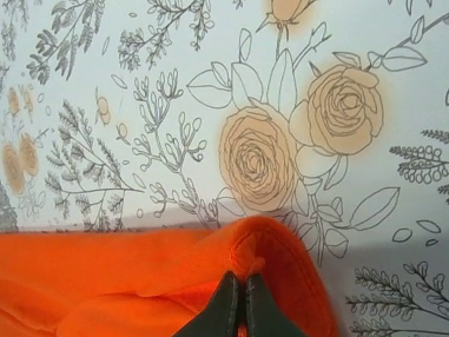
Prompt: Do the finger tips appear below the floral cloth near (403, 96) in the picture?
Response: Yes.

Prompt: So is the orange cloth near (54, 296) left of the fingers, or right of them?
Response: Left.

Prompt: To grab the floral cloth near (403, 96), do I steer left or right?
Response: Right.

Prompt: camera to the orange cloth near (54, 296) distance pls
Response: Roughly 32.0 cm.

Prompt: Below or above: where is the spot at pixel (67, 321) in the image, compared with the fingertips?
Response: Below.

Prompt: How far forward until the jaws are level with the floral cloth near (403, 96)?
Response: Roughly 2.3 cm.

